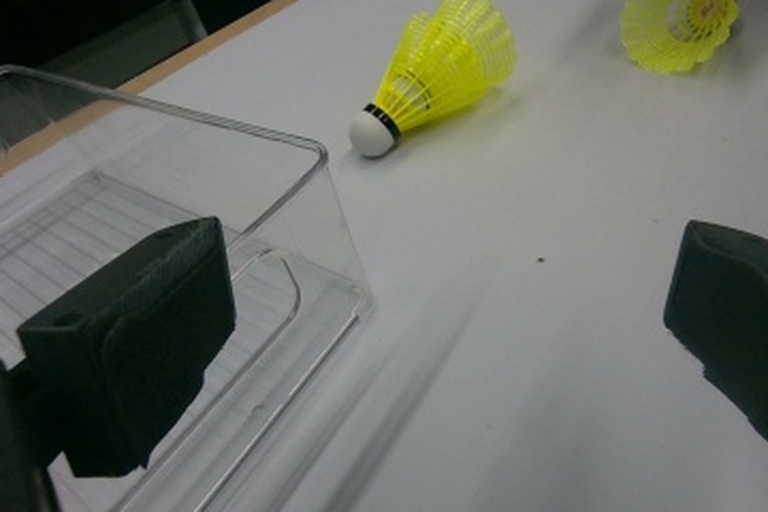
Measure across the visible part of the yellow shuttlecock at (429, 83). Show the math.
Real span ≈ 5.3 cm
Edge pixels: (401, 34), (446, 112)
Apparent span = √((446 - 401)² + (112 - 34)²) = 90 px
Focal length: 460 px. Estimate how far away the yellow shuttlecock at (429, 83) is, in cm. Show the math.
Distance = focal length × real span / apparent span = 460 × 5.3 / 90 = 27.1 cm
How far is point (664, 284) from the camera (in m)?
0.183
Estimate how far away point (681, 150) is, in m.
0.240
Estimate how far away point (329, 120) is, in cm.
32.2
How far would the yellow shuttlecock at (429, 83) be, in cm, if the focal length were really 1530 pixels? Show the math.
Distance = focal length × real span / apparent span = 1530 × 5.3 / 90 = 90.1 cm
